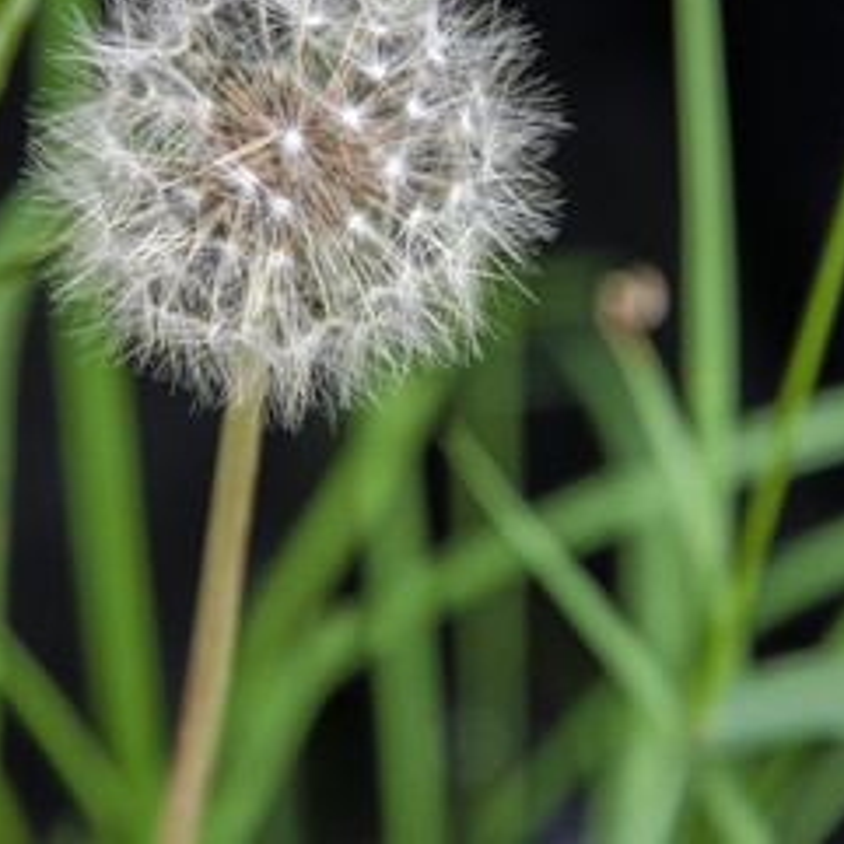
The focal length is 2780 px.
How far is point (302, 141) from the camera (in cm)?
19.4
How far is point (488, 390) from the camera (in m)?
0.345
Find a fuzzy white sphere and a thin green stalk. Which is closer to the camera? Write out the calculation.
Fuzzy white sphere: pixel (292, 159), depth ≈ 19.3 cm
Thin green stalk: pixel (705, 162), depth ≈ 26.3 cm
Compare the depths: 19.3 < 26.3
Closer to the camera: fuzzy white sphere
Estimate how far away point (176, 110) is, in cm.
19.6
